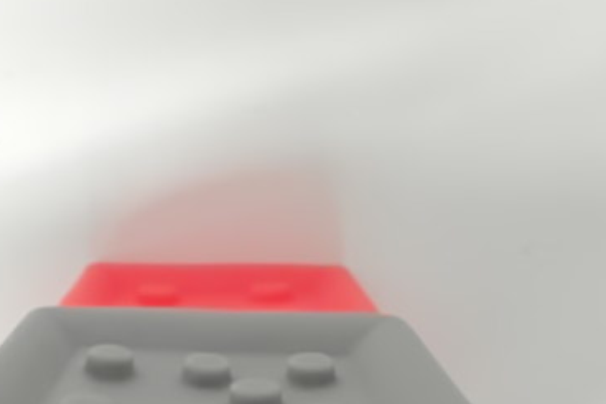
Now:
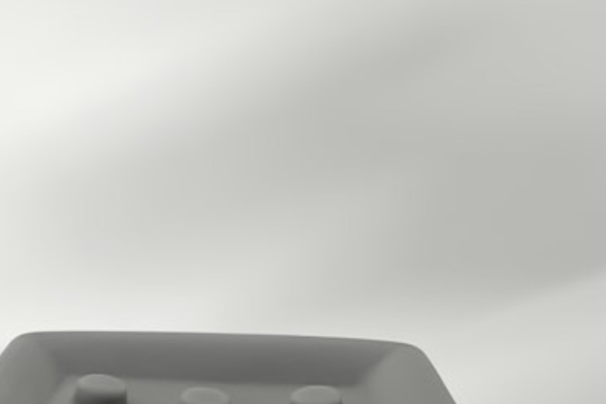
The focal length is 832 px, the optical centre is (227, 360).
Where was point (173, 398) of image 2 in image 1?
moved
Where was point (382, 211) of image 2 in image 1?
out of view
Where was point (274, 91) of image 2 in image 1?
out of view
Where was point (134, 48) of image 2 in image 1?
out of view
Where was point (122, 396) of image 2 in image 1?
moved
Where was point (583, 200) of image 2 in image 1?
out of view
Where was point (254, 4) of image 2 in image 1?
out of view
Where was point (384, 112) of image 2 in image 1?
out of view
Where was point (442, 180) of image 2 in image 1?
out of view
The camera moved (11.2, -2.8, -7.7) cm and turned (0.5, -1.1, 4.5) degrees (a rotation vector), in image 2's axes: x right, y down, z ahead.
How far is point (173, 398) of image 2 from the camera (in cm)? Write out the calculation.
Match in image 1: it moved, so can't triangulate
Depth ≈ 9.5 cm
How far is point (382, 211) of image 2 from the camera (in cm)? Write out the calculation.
Match in image 1: out of view, so can't triangulate
Depth ≈ 23.3 cm
